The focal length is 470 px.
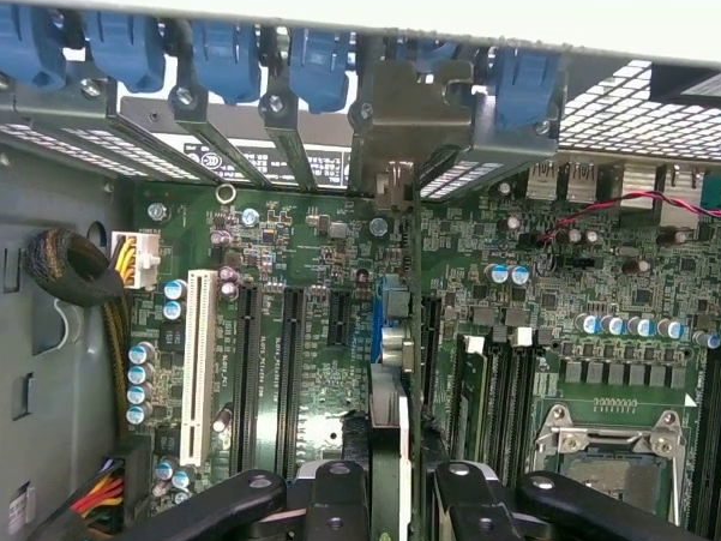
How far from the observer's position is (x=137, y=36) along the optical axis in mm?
91

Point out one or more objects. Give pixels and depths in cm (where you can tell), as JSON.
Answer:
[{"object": "processor socket", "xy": [604, 451], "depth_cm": 22.4}, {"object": "gpu", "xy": [389, 403]}]

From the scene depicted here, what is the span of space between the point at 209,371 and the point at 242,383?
0.63 inches

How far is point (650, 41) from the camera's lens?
6.8cm

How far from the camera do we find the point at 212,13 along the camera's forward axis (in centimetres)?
6.7

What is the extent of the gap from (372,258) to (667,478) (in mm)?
181

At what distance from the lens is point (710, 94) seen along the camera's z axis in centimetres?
8.7

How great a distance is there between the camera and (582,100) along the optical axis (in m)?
0.131

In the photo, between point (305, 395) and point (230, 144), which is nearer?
point (230, 144)

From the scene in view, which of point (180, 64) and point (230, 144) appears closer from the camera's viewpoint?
point (180, 64)

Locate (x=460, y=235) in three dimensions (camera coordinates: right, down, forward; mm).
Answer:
(46, -16, 219)

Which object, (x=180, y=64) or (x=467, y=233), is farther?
(x=467, y=233)

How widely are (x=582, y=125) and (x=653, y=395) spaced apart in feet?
0.484

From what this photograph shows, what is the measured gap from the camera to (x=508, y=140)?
0.109 meters

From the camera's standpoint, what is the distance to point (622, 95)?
124mm

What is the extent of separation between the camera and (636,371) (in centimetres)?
22.3

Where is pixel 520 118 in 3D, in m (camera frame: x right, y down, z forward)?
(0.034, -0.033, 0.102)

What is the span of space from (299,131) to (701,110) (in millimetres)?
109
